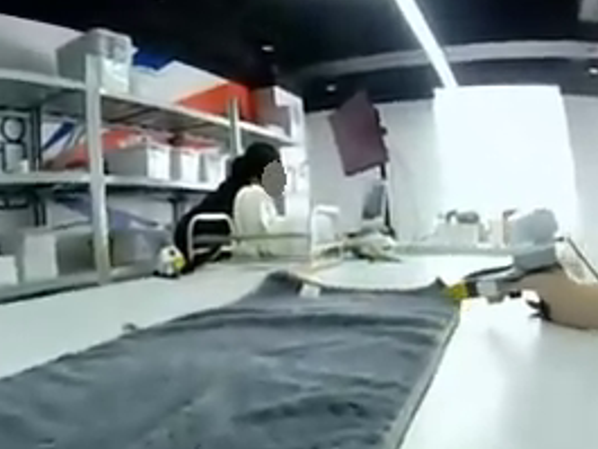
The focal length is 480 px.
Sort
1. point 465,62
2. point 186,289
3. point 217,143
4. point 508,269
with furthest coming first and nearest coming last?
1. point 465,62
2. point 217,143
3. point 186,289
4. point 508,269

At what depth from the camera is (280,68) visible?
5512mm

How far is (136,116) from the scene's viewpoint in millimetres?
3366

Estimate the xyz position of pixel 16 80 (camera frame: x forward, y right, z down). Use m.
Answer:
(2.193, -1.443, -0.870)

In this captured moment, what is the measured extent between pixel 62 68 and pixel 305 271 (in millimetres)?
2462

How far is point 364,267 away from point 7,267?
193.0 cm

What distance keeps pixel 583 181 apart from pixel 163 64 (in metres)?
5.214

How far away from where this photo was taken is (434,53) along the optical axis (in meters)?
4.770

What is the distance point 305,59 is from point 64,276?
399.0cm

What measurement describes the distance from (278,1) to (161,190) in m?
2.030

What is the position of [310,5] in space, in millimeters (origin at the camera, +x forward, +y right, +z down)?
(4165, 202, -2061)

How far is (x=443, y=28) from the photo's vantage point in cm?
501.8

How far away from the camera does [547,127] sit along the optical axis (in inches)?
226.89

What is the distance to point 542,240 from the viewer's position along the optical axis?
1.877 feet

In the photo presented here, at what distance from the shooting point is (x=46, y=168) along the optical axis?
2880mm

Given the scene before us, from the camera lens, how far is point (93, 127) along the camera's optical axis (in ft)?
8.240

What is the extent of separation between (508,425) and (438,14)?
17.382 ft

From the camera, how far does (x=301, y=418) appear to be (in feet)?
0.827

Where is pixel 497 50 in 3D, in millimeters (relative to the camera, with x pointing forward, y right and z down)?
(5284, 2507, -2223)

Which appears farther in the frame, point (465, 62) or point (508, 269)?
point (465, 62)

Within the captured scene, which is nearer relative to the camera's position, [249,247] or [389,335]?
[389,335]

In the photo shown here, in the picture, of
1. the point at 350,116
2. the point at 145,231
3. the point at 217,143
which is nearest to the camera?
the point at 350,116

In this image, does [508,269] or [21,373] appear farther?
[508,269]
